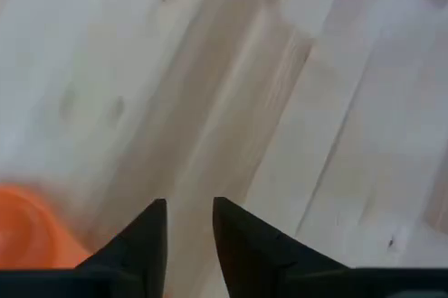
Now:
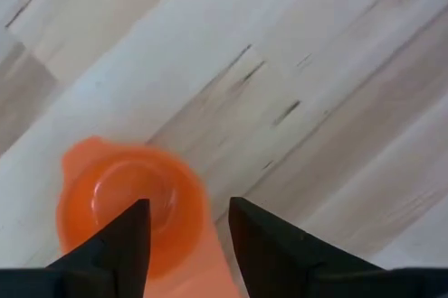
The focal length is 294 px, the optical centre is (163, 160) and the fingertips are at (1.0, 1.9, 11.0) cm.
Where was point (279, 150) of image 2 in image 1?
[120, 147]
